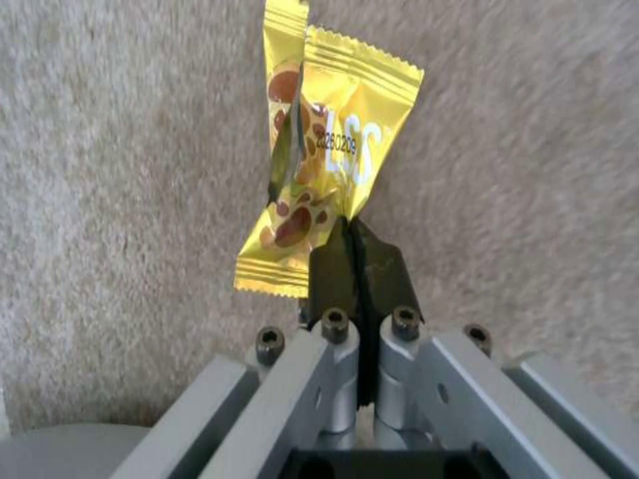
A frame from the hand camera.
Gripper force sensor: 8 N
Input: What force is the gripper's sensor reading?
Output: The gripper's force sensor reads 8 N.
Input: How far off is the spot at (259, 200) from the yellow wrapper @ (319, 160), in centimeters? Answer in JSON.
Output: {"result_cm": 4.1}
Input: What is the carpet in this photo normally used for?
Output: It is normally used to cover a floor and make it softer to walk on.
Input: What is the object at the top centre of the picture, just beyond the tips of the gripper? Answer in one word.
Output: Wrapper
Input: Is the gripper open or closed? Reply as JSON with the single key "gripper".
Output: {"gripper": "closed"}
